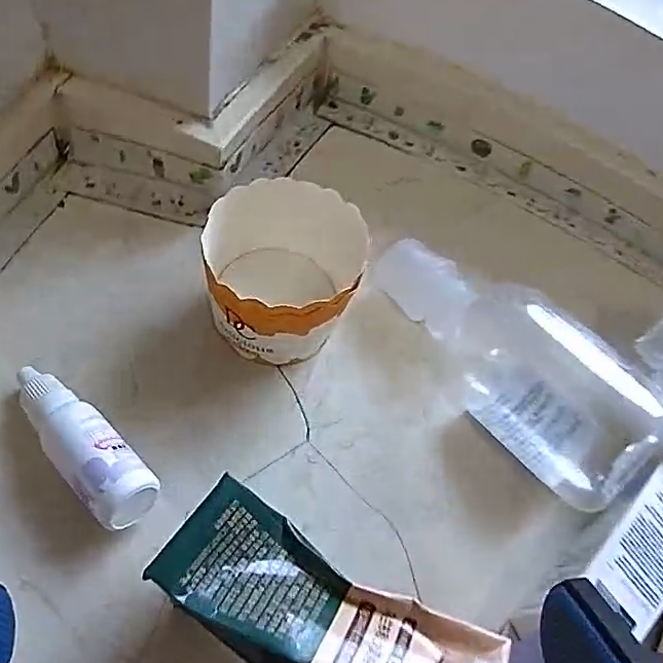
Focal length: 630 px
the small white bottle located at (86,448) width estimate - 24mm
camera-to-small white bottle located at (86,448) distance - 202mm
